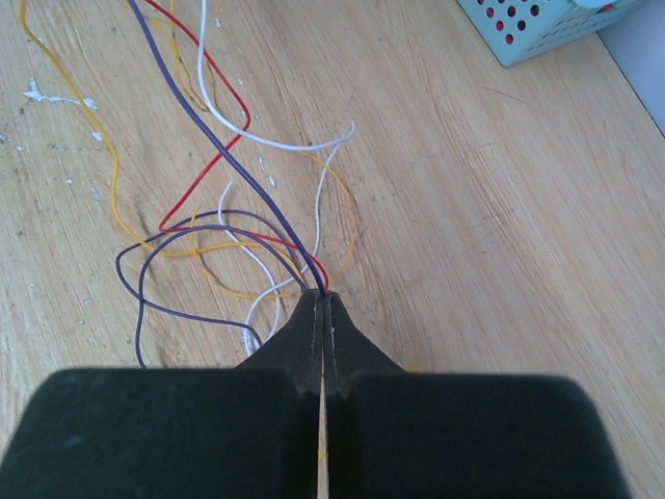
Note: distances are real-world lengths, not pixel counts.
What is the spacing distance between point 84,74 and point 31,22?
0.154 ft

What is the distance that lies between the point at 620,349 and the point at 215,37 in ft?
1.279

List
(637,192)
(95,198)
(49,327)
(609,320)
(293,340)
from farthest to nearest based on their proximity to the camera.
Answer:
(637,192), (609,320), (95,198), (49,327), (293,340)

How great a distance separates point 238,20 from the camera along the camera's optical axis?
0.305 meters

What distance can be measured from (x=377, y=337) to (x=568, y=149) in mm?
258

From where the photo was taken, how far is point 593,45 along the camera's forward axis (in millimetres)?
423

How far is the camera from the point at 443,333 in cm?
27.9

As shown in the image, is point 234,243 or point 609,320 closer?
point 234,243

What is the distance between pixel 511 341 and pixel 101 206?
28.6 cm

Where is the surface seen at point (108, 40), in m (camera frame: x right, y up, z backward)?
(-0.152, 0.142, -0.271)

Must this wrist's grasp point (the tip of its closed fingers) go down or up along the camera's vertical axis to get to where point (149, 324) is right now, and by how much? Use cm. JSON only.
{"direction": "down", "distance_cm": 2.3}

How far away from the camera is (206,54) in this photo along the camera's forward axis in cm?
28.9

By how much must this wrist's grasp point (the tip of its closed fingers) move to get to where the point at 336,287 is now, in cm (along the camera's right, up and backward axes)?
(0.7, -0.5, -11.8)

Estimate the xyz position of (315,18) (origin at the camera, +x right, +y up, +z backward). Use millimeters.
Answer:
(-16, 188, -327)

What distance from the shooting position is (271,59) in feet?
0.995

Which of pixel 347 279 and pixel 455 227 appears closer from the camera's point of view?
pixel 347 279

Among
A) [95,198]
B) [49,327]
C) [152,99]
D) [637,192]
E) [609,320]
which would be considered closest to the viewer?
[49,327]

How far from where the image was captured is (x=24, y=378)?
0.673 ft

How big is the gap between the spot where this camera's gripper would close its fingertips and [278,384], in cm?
11.0

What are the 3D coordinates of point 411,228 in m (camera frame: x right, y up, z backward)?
(0.056, 0.017, -0.296)

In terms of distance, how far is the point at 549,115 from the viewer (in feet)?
1.222

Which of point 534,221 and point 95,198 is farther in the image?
point 534,221

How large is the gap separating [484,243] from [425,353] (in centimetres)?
10.0

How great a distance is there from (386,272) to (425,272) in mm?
30

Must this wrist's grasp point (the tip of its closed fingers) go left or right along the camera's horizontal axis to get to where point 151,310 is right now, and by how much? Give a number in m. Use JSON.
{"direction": "left", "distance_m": 0.099}

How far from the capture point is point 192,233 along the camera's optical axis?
25.0 centimetres

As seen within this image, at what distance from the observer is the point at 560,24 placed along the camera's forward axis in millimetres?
328
